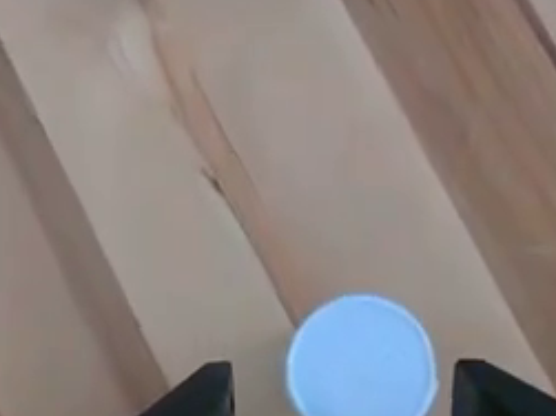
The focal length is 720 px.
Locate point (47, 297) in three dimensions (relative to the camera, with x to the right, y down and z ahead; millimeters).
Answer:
(-62, 24, 192)

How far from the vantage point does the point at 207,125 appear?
0.196 meters

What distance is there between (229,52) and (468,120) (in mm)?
67

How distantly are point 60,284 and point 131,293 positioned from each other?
20mm

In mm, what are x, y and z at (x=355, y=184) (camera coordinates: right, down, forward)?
(20, -6, 190)

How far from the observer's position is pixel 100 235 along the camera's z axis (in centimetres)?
19.3

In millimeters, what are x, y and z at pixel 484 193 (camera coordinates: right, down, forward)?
(54, -3, 187)

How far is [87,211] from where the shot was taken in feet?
0.639

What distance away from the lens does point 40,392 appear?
18.8cm

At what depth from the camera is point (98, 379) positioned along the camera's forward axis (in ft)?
0.614

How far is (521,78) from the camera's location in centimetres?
19.1

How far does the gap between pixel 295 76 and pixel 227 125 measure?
0.023m

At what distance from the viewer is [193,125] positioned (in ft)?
0.643

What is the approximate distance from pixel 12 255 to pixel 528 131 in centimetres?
14.1

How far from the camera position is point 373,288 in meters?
0.186

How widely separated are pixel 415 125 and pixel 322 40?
0.111 feet

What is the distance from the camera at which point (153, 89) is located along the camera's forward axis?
198 mm
